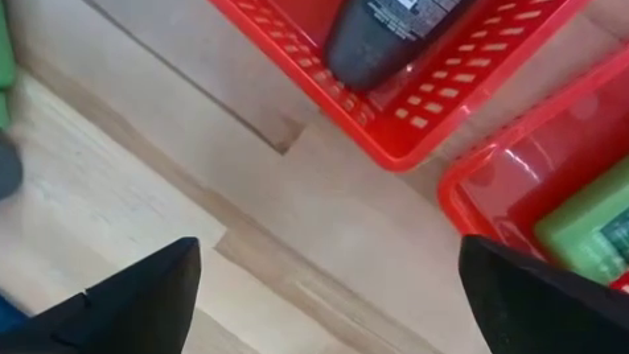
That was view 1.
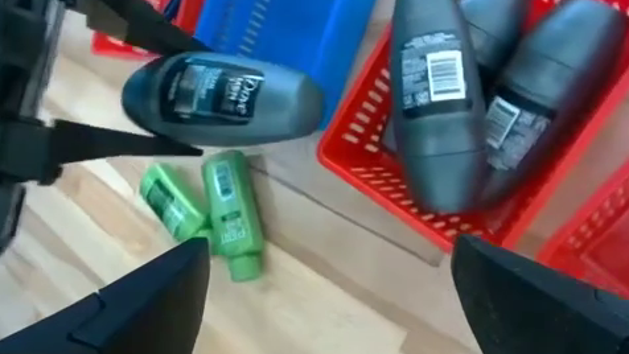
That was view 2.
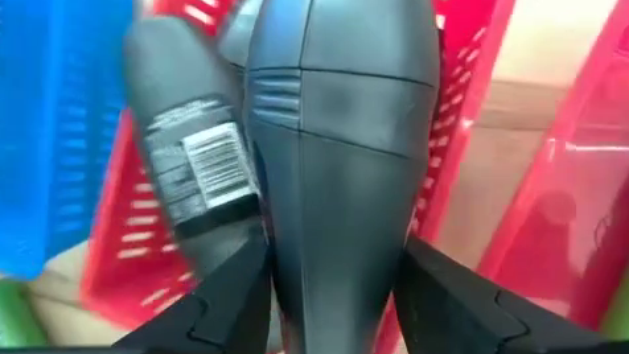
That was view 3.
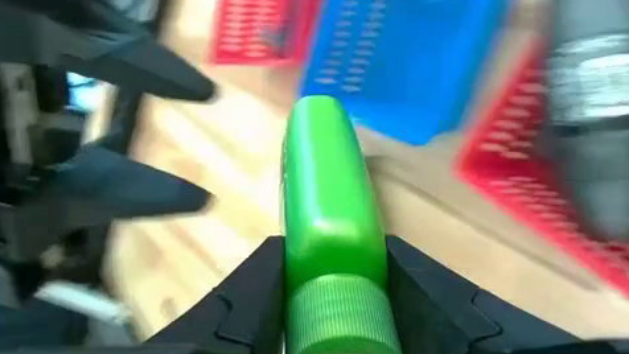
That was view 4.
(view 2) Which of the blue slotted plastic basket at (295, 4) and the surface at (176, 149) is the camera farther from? The blue slotted plastic basket at (295, 4).
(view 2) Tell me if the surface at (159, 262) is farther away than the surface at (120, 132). No.
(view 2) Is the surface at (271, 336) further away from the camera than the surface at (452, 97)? Yes.
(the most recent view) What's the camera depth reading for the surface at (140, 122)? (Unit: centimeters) 61.2 centimetres.
